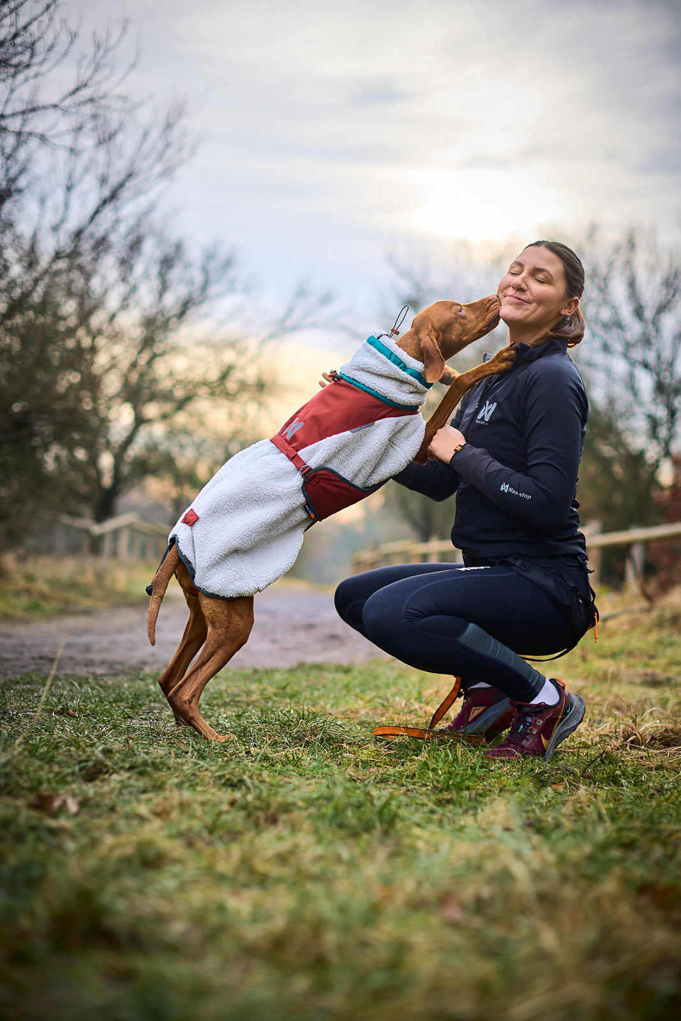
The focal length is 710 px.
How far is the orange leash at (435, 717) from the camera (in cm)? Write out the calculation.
Opposite edges: (374, 735), (484, 735)
True size ≈ 39.0 cm
Apparent size = 484 - 374 = 110 px
Distance from the camera = focal length × true size / apparent size = 710 × 39.0 / 110 = 251.7 cm
